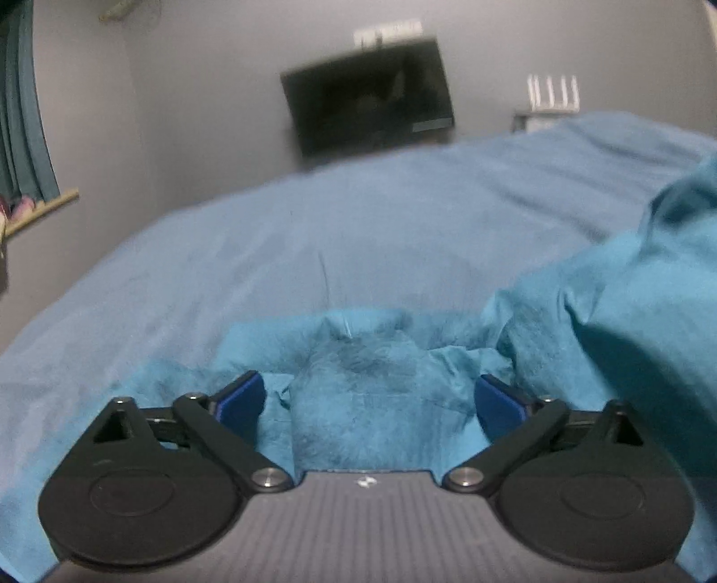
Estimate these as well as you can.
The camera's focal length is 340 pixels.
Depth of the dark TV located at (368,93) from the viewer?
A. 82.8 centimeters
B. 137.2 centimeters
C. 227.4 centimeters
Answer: B.
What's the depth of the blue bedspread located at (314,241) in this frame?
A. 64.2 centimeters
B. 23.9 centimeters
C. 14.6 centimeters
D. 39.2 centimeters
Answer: D.
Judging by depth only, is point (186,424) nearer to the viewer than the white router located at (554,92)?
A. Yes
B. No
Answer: A.
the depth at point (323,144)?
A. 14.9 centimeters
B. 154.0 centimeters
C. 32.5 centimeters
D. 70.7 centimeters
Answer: B.
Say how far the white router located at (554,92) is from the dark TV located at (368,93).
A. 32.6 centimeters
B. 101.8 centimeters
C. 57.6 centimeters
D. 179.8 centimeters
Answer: B.
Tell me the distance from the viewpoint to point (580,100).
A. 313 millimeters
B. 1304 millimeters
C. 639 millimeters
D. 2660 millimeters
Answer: B.
